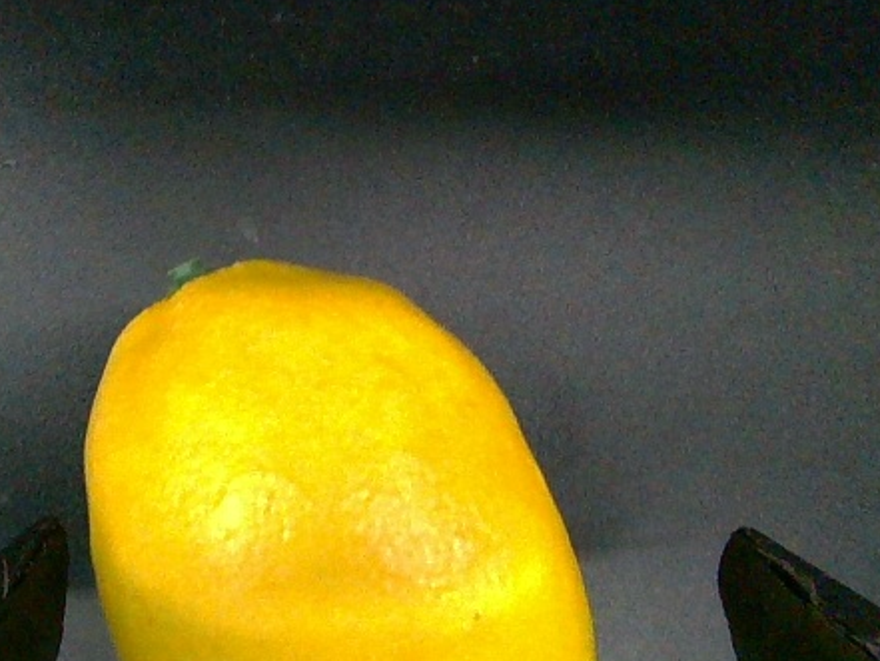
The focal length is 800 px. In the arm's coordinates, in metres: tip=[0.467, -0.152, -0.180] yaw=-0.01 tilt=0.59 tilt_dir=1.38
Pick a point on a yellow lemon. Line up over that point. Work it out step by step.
Yellow lemon: pixel (342, 588)
Going straight down, the gripper lands at: (390, 551)
Gap right in the picture ≈ -0.009 m
Gap up in the picture ≈ 0.000 m
Picture right, in the arm's axes = (cos(yaw), sin(yaw)) = (cos(-0.01), sin(-0.01)) = (1.000, -0.010)
Picture up, in the arm's axes = (-sin(yaw), cos(yaw)) = (0.010, 1.000)
Move = gap right * picture right + gap up * picture up = -0.009 * (1.000, -0.010) + 0.000 * (0.010, 1.000) = (-0.009, 0.000) m
Goal = tip + move = (0.467, -0.152) + (-0.009, 0.000) = (0.458, -0.152) m
Distance to move = sqrt((-0.009)^2 + 0.000^2) = 0.009 m
Lined up before the move (within 0.02 m)? 0.009 < 0.02, so yes
